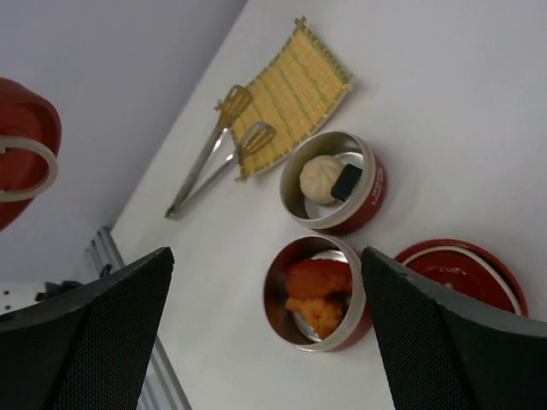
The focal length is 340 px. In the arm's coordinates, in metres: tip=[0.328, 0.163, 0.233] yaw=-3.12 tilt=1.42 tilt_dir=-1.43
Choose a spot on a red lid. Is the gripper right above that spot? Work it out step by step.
Red lid: pixel (450, 268)
Going straight down, the gripper lands at: (415, 322)
Gap right in the image ≈ 0.042 m
Gap up in the image ≈ 0.039 m
Image right, in the arm's axes = (cos(yaw), sin(yaw)) = (cos(-3.12), sin(-3.12)) = (-1.000, -0.022)
Image up, in the arm's axes = (-sin(yaw), cos(yaw)) = (0.022, -1.000)
Move = gap right · image right + gap up · image up = 0.042 · (-1.000, -0.022) + 0.039 · (0.022, -1.000) = (-0.041, -0.040) m
Goal = tip + move = (0.328, 0.163) + (-0.041, -0.040) = (0.287, 0.123) m
Distance to move = √((-0.041)² + (-0.040)²) = 0.057 m
Lined up (within 0.02 m)? 0.057 ≥ 0.02, so no
